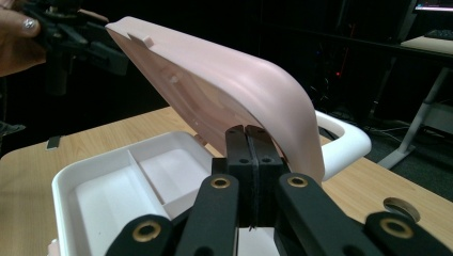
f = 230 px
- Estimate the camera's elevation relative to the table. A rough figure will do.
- It's 31 cm up.
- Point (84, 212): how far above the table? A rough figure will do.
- Its height is 11 cm.
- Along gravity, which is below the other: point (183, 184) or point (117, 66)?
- Point (183, 184) is lower.
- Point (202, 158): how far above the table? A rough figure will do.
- Its height is 12 cm.
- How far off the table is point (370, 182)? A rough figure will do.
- It's 0 cm up.
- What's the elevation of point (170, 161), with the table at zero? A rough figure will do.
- Its height is 11 cm.
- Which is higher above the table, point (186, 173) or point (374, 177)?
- Point (186, 173) is higher.
